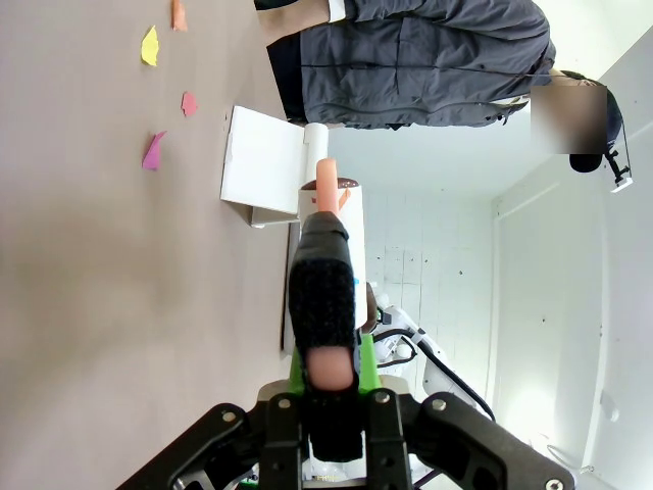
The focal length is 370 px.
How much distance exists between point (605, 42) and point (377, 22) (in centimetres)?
215.7

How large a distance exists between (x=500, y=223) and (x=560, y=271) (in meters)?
1.235

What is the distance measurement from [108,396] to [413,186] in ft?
12.951

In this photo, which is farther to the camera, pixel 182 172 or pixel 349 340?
pixel 182 172

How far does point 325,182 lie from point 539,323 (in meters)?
3.404

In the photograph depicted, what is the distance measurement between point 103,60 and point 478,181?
3882mm

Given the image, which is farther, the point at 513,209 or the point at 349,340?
the point at 513,209

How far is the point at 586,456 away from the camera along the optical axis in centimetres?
199.0

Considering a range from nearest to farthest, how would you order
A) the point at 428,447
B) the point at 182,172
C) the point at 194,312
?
the point at 428,447, the point at 182,172, the point at 194,312

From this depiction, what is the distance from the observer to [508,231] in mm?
3632

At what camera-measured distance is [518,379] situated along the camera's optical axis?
316.1cm

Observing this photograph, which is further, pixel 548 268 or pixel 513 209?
pixel 513 209

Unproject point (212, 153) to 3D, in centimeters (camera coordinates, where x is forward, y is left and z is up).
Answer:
(31.1, 10.9, 10.0)

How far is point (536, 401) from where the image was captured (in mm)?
2806

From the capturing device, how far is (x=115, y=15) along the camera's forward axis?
13.7 cm

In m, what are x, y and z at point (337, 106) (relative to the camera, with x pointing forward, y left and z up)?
(0.687, -0.006, 0.312)

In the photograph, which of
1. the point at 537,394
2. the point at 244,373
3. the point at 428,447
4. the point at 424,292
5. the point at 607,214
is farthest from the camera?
the point at 424,292

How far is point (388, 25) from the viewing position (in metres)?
0.551

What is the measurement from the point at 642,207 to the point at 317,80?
2.307m

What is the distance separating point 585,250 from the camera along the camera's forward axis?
2380 mm

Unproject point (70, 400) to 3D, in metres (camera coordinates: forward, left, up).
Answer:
(0.135, 0.125, -0.065)

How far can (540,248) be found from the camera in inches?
119.26

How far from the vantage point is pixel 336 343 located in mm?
102
